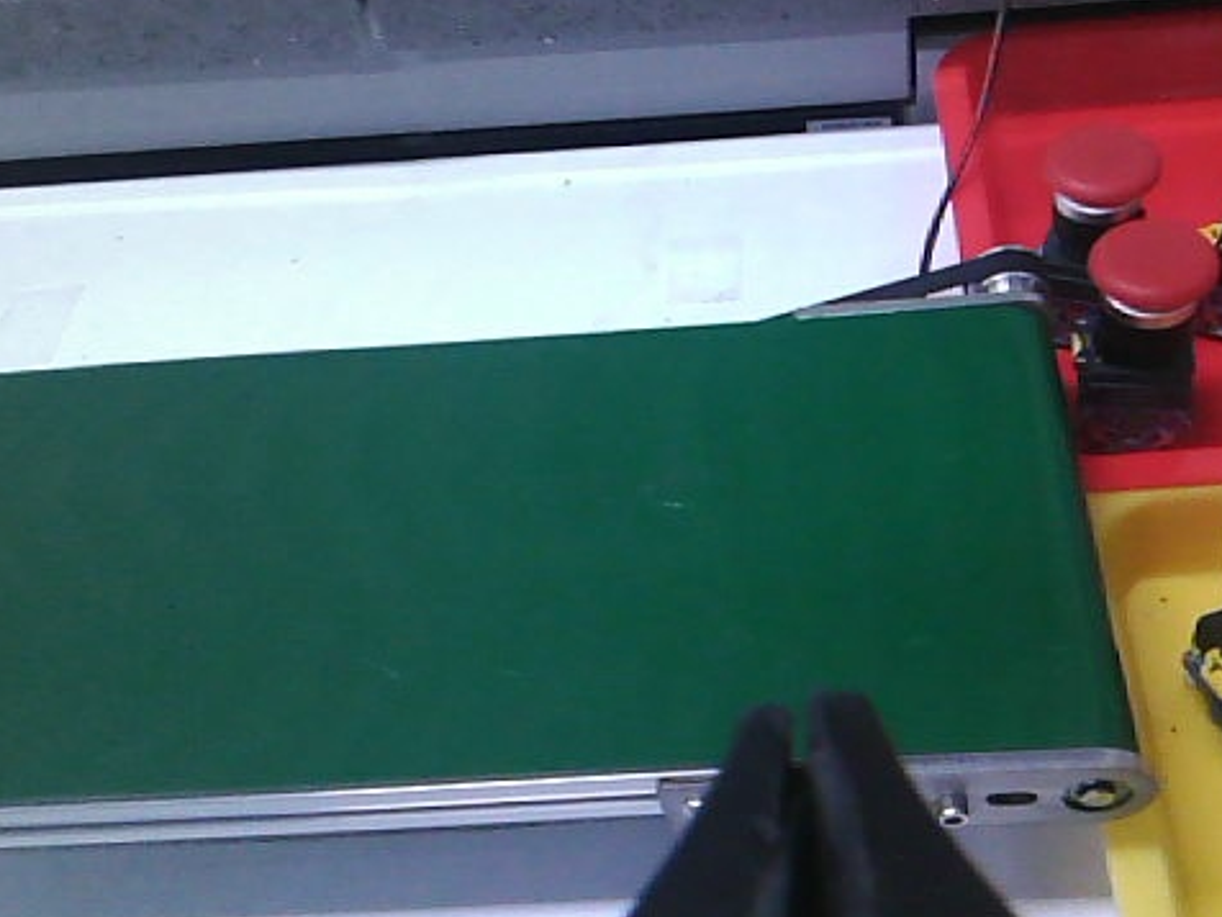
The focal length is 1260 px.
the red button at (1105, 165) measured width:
0.04 metres.
